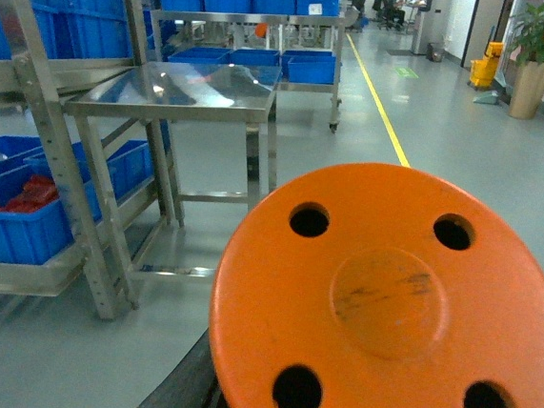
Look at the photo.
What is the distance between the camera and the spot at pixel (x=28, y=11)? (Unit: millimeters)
The depth is 907 millimeters.
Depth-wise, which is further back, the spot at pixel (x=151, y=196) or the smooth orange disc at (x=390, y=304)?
Probably the spot at pixel (x=151, y=196).
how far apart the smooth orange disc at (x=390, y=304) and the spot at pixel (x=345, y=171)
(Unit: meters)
0.031 meters
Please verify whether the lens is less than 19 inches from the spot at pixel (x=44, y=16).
No
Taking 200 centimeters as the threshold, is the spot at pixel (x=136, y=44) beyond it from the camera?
No
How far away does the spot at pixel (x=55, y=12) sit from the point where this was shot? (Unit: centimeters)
120.1 centimeters from the camera.
